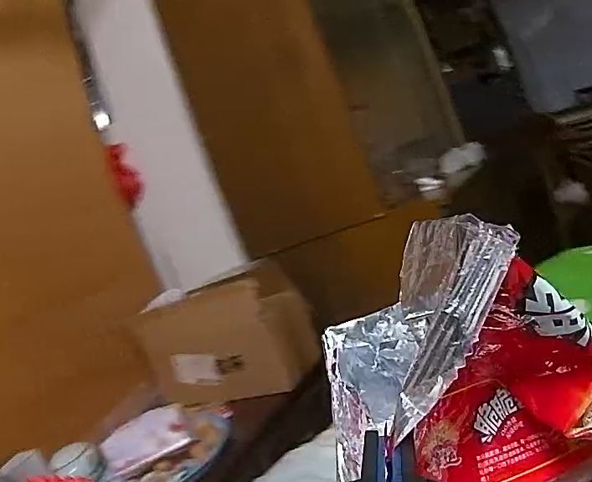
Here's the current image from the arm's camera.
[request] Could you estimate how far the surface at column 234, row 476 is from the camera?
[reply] Somewhere near 87.0 centimeters.
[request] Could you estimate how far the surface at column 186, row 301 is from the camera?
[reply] Somewhere near 115.6 centimeters.
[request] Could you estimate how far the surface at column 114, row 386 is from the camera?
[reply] Somewhere near 122.6 centimeters.
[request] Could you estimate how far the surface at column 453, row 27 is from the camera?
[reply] Somewhere near 380.6 centimeters.
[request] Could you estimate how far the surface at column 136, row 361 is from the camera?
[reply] Somewhere near 131.1 centimeters.
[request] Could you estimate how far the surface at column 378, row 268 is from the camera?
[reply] Somewhere near 116.4 centimeters.
